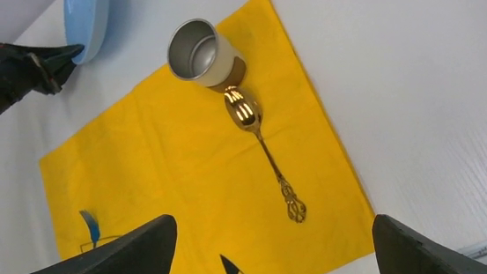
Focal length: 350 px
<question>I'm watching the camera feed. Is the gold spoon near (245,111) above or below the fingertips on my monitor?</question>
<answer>above</answer>
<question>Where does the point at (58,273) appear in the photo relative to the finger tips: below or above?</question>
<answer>below</answer>
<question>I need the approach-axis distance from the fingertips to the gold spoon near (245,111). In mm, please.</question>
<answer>about 277 mm</answer>
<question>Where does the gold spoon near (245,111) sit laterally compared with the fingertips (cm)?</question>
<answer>left: 4 cm</answer>
